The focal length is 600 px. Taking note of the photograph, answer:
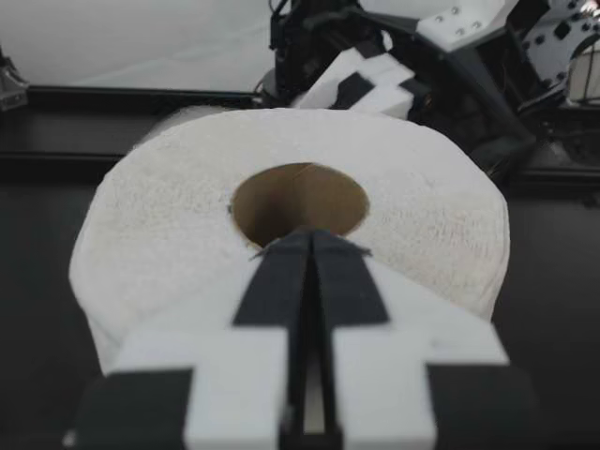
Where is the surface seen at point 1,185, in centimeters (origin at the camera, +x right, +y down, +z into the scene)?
(-32.4, -3.7, 61.0)

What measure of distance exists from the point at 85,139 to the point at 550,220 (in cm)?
51.2

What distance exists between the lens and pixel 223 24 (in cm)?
79.3

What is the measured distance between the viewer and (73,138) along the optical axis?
0.687 metres

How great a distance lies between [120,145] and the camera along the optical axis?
0.675 m

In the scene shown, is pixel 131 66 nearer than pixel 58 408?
No

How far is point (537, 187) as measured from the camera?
625 mm

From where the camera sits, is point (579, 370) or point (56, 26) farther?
point (56, 26)

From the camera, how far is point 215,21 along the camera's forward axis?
0.788 metres

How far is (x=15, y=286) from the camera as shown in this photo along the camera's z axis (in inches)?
19.79

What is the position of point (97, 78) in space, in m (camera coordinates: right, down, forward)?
(-0.292, -0.189, 0.791)

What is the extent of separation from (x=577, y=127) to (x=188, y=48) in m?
0.505

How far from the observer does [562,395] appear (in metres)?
0.432

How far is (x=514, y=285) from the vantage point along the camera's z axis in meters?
0.516

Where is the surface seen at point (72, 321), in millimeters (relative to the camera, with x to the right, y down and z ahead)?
(-195, 79, 474)

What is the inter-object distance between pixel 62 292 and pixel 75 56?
1.316ft

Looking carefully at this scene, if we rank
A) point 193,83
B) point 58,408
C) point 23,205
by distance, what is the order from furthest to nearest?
point 193,83
point 23,205
point 58,408

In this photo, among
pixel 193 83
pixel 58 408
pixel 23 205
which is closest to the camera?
pixel 58 408

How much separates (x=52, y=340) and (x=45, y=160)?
0.246m

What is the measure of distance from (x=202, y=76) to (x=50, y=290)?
40.7 cm

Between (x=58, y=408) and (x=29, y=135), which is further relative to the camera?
(x=29, y=135)

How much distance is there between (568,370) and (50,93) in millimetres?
654

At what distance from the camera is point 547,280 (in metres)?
0.521
